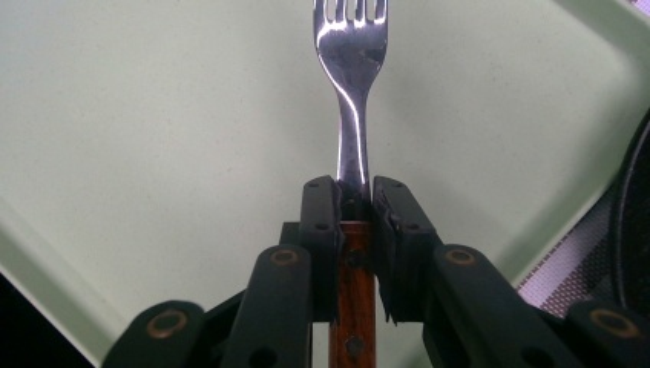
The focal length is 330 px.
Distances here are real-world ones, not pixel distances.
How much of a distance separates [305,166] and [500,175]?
0.09 meters

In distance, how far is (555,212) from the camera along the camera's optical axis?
0.14 meters

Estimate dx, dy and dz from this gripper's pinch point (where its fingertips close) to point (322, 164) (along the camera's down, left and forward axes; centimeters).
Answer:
(-1.5, 1.0, 4.4)

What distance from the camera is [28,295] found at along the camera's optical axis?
0.16 meters

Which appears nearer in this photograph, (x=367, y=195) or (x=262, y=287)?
(x=262, y=287)

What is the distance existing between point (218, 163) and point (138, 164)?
0.135 ft

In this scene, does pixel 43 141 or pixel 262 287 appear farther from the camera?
pixel 43 141

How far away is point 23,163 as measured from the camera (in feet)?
0.56

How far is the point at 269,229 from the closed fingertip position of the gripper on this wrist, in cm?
5.9

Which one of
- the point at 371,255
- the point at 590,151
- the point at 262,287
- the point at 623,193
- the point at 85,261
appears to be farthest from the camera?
the point at 85,261

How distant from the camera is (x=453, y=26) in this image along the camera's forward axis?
0.496ft

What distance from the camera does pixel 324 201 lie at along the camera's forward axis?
3.42 inches

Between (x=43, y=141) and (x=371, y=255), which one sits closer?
(x=371, y=255)

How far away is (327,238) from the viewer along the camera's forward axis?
0.244ft

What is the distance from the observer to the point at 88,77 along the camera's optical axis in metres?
0.17

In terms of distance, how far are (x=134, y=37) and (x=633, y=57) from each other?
0.23 metres

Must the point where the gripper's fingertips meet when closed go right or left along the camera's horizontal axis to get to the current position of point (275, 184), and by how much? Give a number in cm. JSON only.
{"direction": "left", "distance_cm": 3.2}

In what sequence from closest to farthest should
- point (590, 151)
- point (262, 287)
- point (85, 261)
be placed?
point (262, 287) < point (590, 151) < point (85, 261)

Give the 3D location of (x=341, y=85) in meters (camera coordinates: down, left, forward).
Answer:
(-0.029, -0.005, 0.099)

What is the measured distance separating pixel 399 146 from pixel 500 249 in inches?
2.54

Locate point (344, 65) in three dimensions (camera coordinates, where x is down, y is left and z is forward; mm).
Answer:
(-35, -6, 98)

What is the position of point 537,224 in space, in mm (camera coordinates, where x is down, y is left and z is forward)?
(18, -94, 146)

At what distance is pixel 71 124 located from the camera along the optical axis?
168mm

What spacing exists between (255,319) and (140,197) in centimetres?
13.7

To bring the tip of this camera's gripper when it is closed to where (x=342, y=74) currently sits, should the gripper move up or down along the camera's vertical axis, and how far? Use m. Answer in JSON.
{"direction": "up", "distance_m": 0.039}

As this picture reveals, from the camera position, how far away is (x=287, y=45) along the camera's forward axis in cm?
15.9

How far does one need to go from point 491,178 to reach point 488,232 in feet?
0.08
